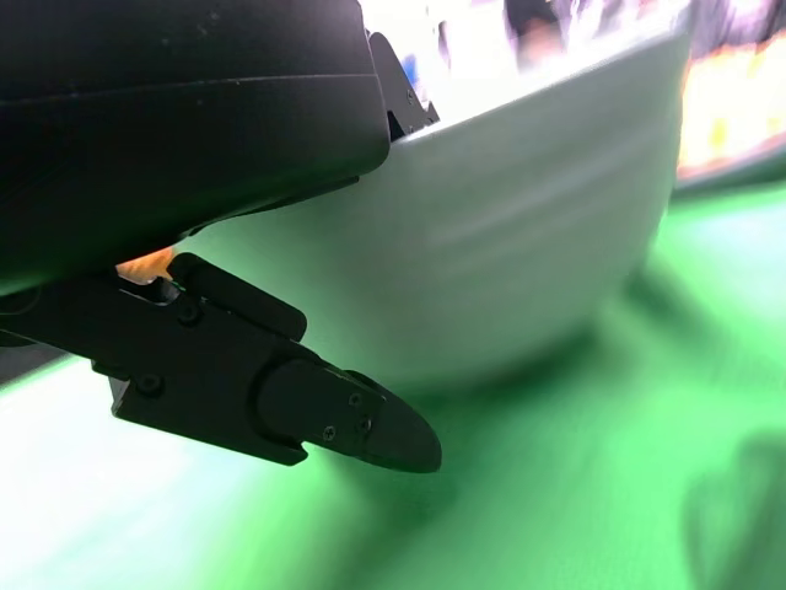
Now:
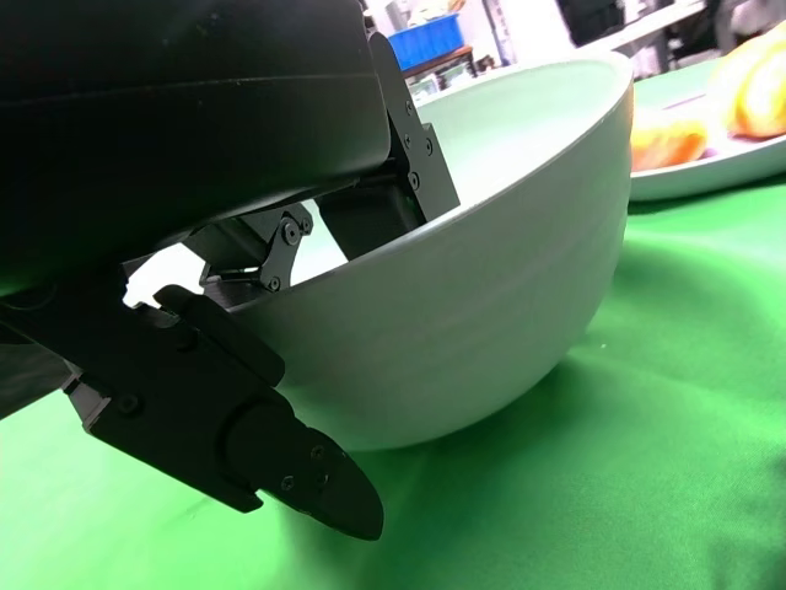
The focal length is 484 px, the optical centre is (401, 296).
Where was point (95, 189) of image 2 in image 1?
on the gripper
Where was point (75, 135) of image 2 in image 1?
on the gripper
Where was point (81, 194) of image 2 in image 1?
on the gripper
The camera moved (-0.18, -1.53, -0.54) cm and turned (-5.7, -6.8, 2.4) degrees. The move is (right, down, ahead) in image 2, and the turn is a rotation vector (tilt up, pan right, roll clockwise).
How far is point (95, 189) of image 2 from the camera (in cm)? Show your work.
Match in image 1: it moves with the camera, so can't triangulate
Depth ~ 4.8 cm
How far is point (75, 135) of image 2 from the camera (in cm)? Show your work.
Match in image 1: it moves with the camera, so can't triangulate
Depth ~ 4.7 cm
